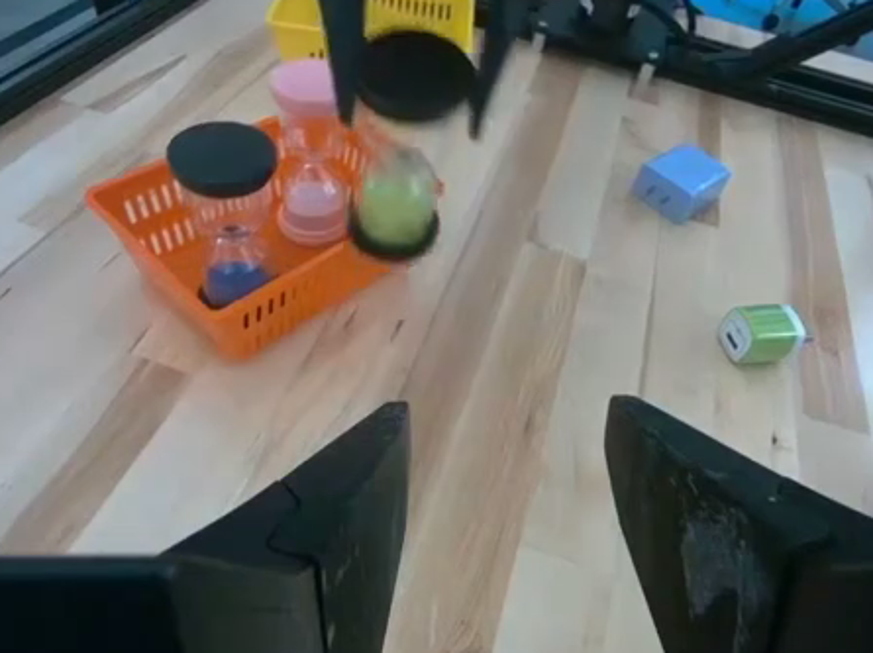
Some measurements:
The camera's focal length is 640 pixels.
- Suppose a robot must pull the orange basket at 136,202, not push it, so it lines up with the image centre. Which side of the orange basket at 136,202 should the gripper hold, left or right?
- right
- If the pink cap at 303,87 is tapped gently on its right side as the camera sees it, so it shifts a bit, are the small blue block at 681,177 and the pink cap at 303,87 further apart or closer together afterwards?
- further apart
- For an arm entering from the left edge of the camera's view, which of the pink cap at 303,87 or the small blue block at 681,177 is first in line?
- the pink cap
- Ignoring the half of the frame that the part of the orange basket at 136,202 is missing from, which half remains to look at, right or left?
- left
